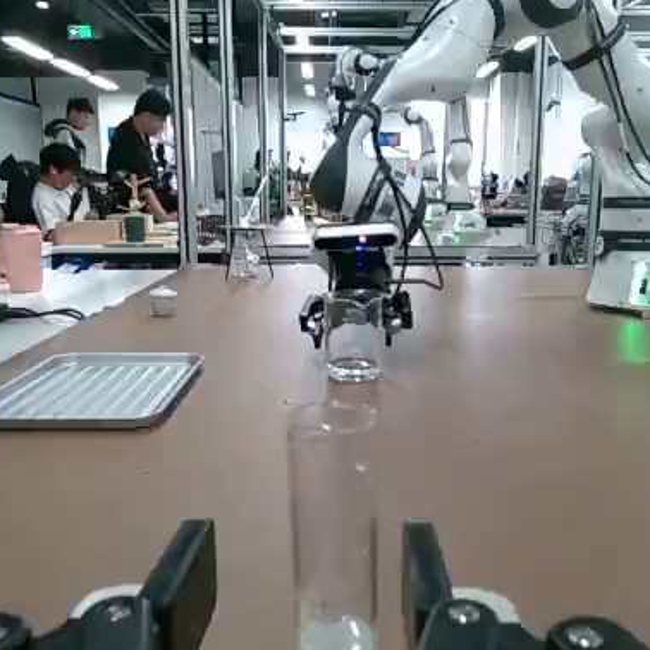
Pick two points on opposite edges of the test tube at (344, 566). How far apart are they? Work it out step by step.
Actual size ≈ 1.6 cm
Edges: (293, 568), (377, 566)
Apparent size = √((377 - 293)² + (568 - 566)²) = 84 px
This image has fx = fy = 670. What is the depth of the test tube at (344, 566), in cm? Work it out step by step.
Distance from the camera = focal length · actual size / apparent size = 670 · 1.6 / 84 = 12.8 cm
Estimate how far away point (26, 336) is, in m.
1.061
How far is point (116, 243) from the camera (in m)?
2.645
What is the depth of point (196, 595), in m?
0.133
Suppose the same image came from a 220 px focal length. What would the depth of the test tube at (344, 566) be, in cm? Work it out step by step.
Distance from the camera = focal length · actual size / apparent size = 220 · 1.6 / 84 = 4.2 cm
